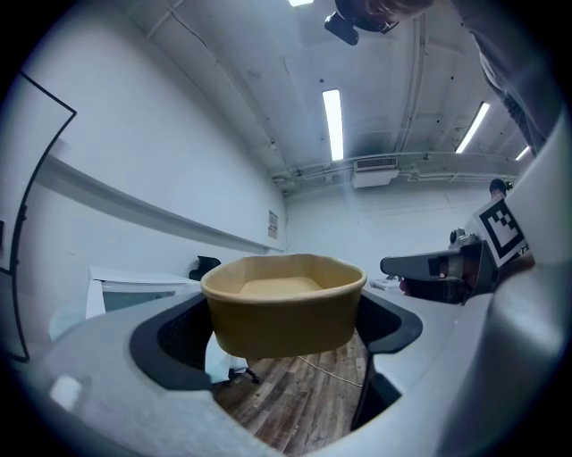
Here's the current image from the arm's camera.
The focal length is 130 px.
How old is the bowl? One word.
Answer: Unknown
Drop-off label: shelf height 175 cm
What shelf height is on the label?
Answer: 175 cm
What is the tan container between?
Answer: The tan container is between the dark jaws of the gripper.
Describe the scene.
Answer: A gripper holds a tan, open container in a white-walled room with a wood-look floor. Long ceiling lights shine overhead, and a person is partly visible at the top right. Another device with a black-and-white square marker is on the right.
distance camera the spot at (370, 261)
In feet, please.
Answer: 8.8
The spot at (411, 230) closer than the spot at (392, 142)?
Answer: No.
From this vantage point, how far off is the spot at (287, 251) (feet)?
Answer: 11.2
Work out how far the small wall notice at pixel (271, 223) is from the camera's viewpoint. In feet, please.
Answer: 9.2
